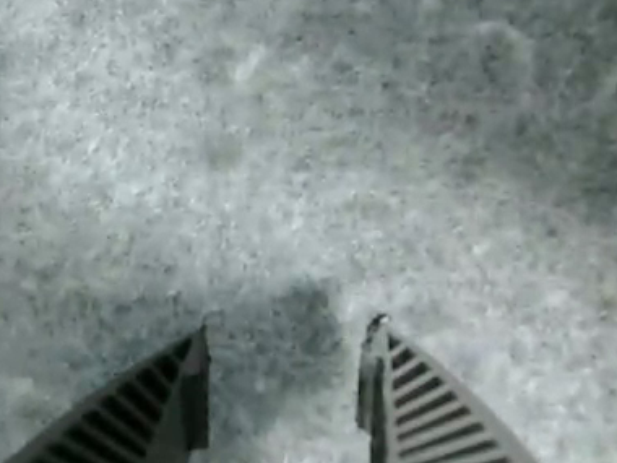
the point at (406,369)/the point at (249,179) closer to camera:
the point at (406,369)
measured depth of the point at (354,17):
14cm
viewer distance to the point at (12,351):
14cm
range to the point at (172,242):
14cm
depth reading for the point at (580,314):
13cm
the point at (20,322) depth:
14cm
